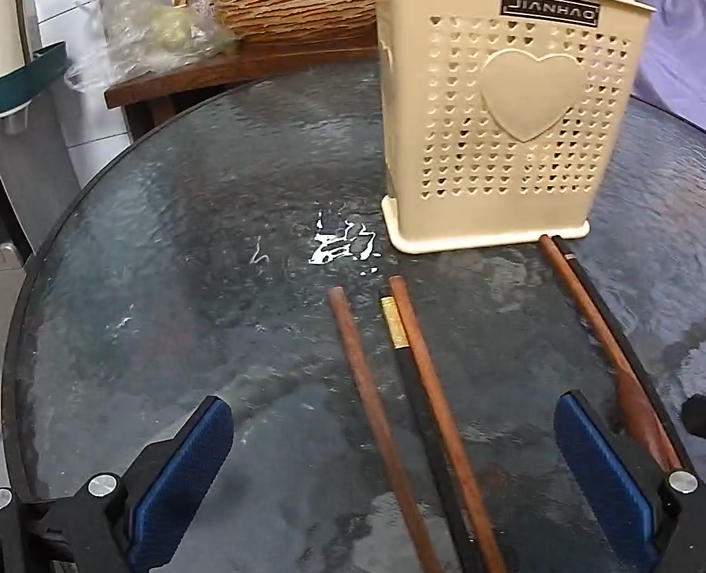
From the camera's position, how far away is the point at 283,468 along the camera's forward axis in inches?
6.16

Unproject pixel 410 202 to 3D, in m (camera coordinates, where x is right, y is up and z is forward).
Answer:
(0.031, 0.045, 0.222)

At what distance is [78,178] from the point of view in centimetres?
80.3

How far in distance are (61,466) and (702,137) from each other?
2.342 feet

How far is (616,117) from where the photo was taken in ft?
0.609

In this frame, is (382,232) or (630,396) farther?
(382,232)

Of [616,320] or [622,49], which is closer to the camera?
[622,49]

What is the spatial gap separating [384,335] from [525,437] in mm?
82

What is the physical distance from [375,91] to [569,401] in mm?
459

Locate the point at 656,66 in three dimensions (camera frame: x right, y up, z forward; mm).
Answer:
(551, 412, 551)

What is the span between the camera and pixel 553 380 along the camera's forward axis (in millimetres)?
174

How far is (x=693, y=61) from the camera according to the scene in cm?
56.2

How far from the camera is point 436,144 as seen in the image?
19.6 centimetres

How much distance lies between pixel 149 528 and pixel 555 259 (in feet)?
0.762

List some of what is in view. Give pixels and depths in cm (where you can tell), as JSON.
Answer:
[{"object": "basin", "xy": [293, 1], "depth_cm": 59.6}, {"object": "round glass table", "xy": [190, 262]}, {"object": "cream perforated utensil holder", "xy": [506, 111], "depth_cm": 18.2}]

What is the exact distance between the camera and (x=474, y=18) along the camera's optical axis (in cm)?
15.0

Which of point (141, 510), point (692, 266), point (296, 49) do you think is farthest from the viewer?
point (296, 49)

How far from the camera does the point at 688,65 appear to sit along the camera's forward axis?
0.556 meters
